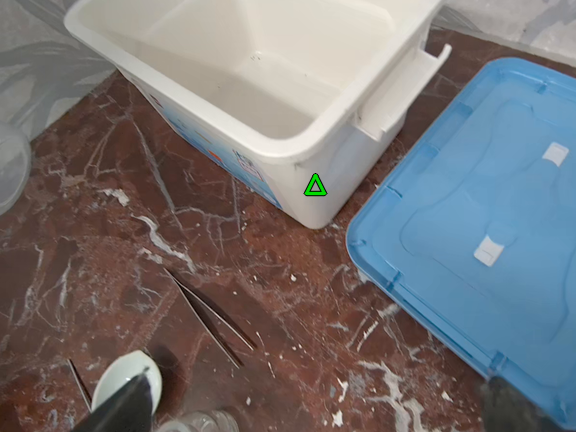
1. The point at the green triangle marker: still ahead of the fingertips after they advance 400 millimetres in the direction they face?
No.
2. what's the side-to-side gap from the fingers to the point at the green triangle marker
Right 6 millimetres.
